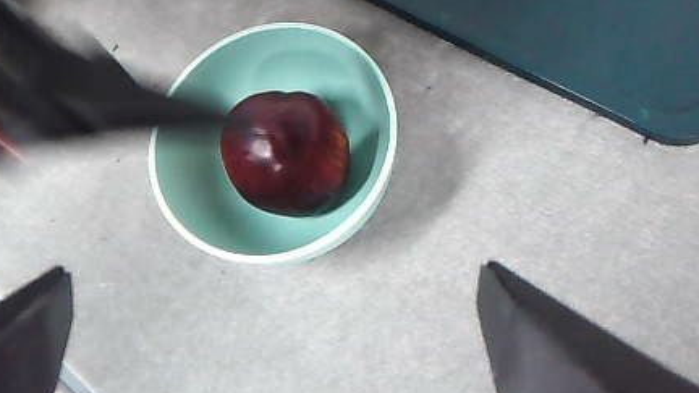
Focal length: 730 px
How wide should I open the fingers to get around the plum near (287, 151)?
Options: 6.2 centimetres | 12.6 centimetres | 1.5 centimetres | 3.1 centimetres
6.2 centimetres
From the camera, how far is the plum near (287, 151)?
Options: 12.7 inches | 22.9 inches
12.7 inches
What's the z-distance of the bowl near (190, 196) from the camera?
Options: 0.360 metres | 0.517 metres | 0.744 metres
0.360 metres
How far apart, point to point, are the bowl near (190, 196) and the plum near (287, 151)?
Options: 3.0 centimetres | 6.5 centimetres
6.5 centimetres
